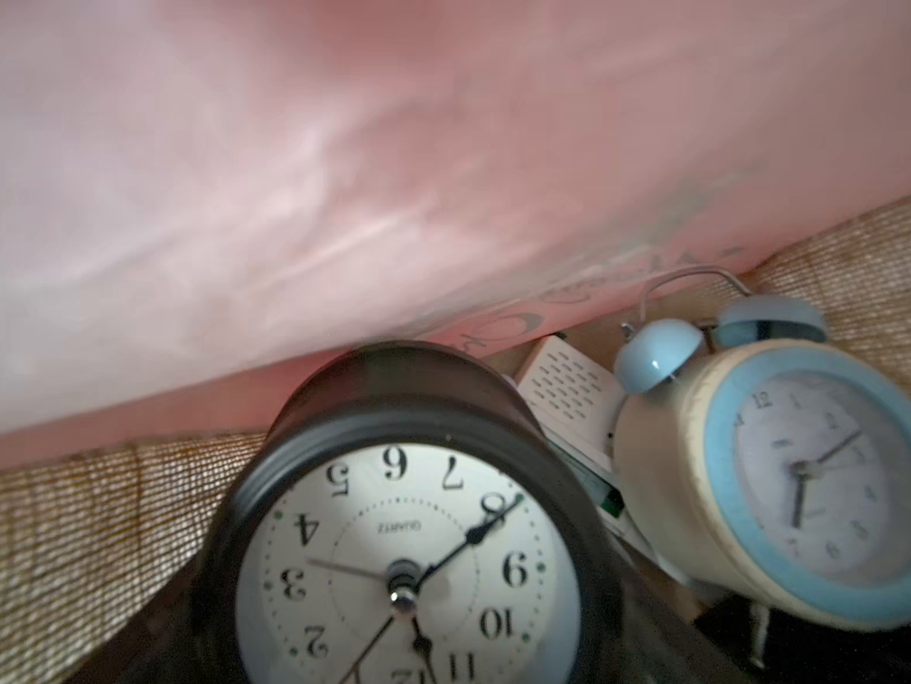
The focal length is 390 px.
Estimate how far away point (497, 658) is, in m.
0.074
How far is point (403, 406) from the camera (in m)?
0.069
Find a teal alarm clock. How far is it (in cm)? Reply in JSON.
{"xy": [786, 467], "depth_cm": 12.4}
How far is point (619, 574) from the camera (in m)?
0.080
